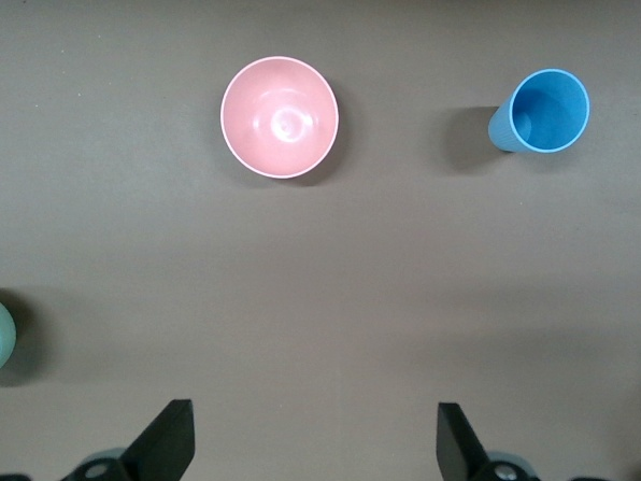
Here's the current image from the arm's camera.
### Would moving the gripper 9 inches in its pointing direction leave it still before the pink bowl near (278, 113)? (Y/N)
Y.

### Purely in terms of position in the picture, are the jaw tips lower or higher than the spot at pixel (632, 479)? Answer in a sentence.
In the picture, the jaw tips appear higher than the spot at pixel (632, 479).

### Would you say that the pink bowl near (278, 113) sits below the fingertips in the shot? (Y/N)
N.

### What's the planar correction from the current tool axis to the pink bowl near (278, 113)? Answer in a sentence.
In the end effector's frame, pointing the fingers straight at the pink bowl near (278, 113) calls for a shift of 7.1 centimetres to the left and 19.9 centimetres up.

